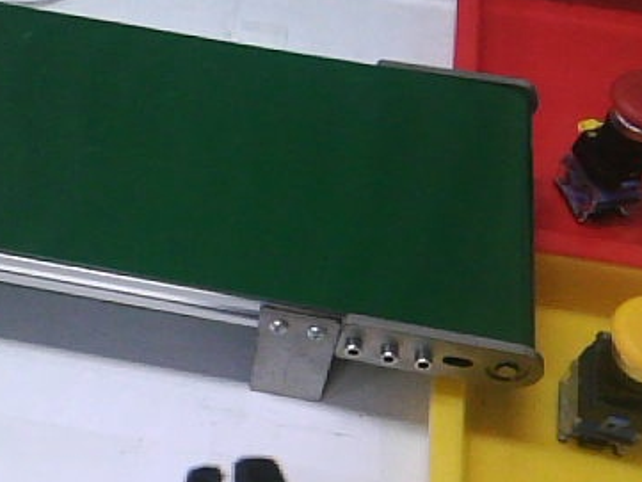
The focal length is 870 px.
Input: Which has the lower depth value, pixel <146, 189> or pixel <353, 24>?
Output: pixel <146, 189>
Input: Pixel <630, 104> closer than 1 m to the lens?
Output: yes
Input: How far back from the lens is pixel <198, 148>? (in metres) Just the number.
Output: 0.396
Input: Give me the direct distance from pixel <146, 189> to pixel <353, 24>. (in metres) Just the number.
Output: 0.245
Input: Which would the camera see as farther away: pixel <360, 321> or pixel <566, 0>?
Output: pixel <566, 0>
